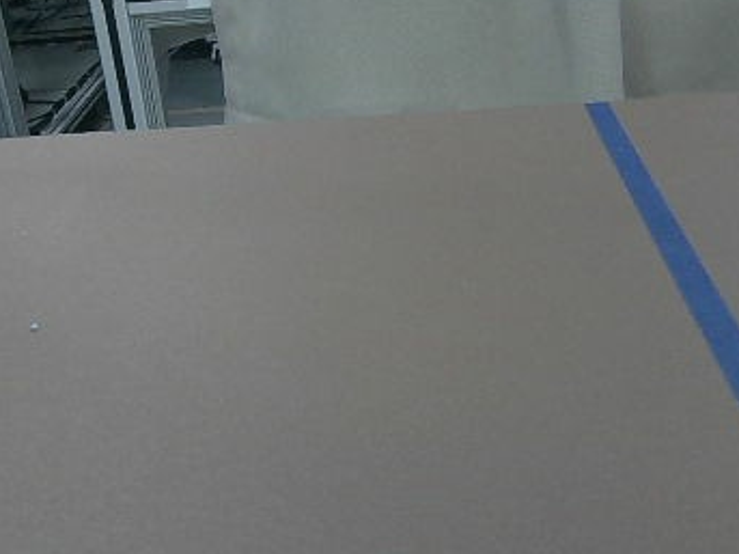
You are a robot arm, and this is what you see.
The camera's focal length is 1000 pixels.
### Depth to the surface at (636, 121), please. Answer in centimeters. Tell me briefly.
41.4 centimetres from the camera.

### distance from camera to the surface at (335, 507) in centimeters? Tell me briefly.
Maybe 23.0 centimetres.

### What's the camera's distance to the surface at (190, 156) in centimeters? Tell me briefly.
The camera is 42.2 centimetres from the surface at (190, 156).

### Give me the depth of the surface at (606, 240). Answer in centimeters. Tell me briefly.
It's about 33.0 centimetres away.

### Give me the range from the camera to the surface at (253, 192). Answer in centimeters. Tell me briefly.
Looks like 38.6 centimetres.

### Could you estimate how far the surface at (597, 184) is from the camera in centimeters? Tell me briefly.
Somewhere near 36.6 centimetres.

